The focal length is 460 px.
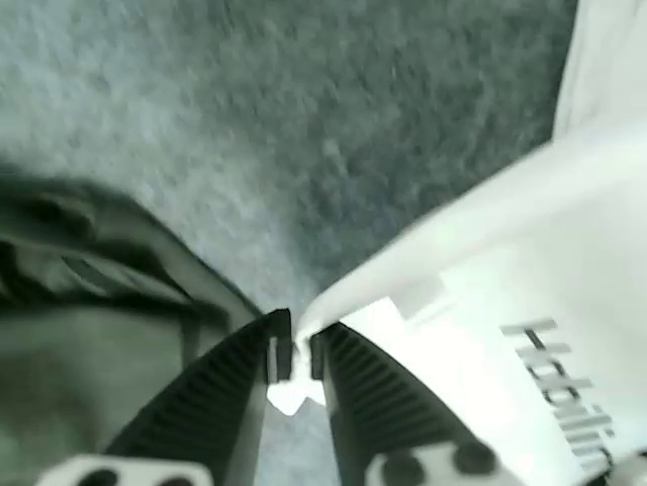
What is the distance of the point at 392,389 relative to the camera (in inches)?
3.92

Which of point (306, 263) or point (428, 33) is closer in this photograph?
point (428, 33)

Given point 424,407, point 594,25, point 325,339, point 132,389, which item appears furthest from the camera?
point 132,389

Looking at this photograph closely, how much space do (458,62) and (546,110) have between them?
0.036 meters

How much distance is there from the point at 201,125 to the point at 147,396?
10.4 cm

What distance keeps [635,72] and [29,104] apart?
196mm

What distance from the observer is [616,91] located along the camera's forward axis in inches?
5.88

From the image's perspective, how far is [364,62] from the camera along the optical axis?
0.482 ft

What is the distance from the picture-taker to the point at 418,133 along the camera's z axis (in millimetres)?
157

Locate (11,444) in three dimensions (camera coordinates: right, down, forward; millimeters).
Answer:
(-102, 66, 149)

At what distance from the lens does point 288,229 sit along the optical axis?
17.0 centimetres

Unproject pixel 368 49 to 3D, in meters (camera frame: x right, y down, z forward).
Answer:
(0.015, -0.062, 0.145)

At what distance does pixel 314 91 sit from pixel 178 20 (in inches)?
1.82

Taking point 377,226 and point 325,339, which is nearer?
point 325,339

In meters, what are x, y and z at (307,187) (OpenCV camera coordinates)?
(-0.005, -0.020, 0.164)

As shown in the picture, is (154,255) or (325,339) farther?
(154,255)

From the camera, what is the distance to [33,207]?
15.1 cm

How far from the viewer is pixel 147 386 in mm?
174

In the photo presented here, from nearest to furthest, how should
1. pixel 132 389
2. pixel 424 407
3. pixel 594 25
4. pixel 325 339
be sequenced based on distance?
1. pixel 424 407
2. pixel 325 339
3. pixel 594 25
4. pixel 132 389

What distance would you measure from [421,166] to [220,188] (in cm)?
7.2

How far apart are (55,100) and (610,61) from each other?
18.1 centimetres

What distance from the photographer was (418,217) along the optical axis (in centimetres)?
17.0

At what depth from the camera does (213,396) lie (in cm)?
9.5
